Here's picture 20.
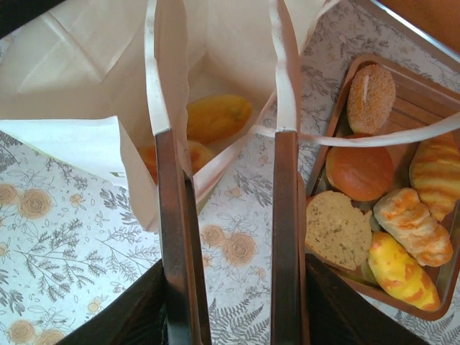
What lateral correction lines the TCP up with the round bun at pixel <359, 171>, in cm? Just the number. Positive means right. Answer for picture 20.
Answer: 17
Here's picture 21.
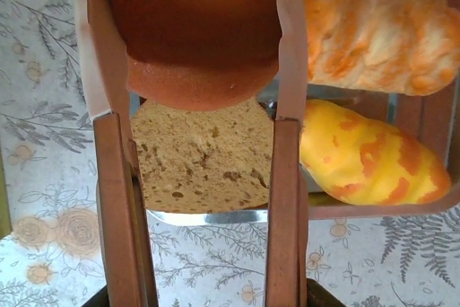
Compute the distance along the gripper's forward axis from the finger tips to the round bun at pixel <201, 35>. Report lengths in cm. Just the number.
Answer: 6
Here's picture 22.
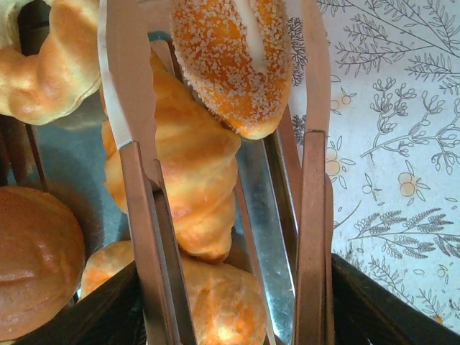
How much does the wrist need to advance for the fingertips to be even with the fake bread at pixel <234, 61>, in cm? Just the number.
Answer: 8
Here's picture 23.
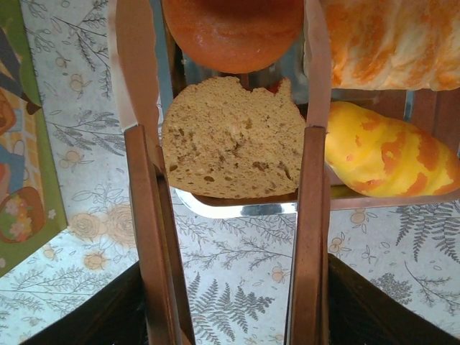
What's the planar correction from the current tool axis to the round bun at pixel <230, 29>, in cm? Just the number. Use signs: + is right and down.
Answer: 0, -7
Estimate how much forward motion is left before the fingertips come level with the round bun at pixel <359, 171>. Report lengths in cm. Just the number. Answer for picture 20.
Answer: 26
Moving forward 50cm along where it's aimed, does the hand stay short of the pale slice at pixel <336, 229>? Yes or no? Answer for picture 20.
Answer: no
